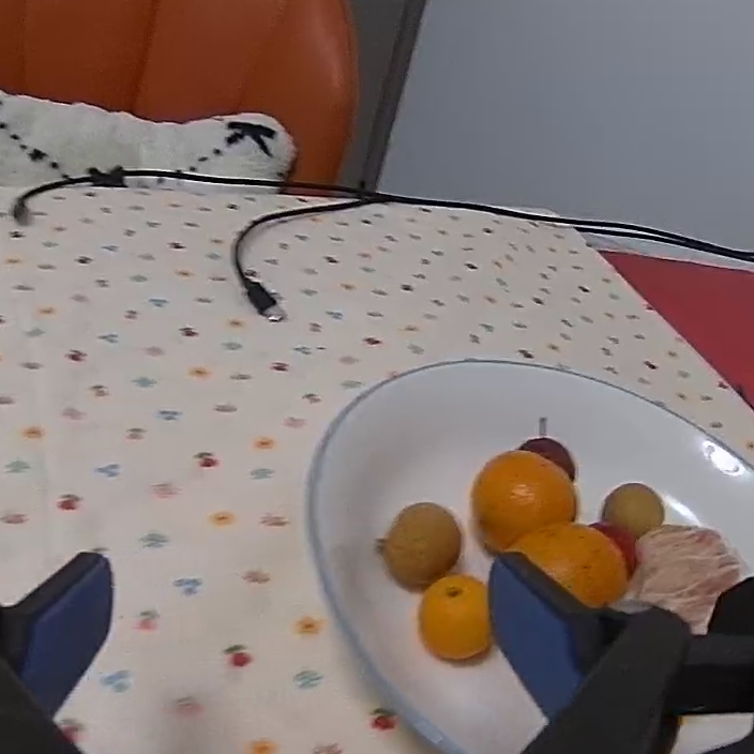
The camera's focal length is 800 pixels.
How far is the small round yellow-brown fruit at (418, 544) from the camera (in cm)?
25.7
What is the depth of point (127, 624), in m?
0.220
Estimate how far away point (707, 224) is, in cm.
98.5
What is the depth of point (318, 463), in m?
0.240
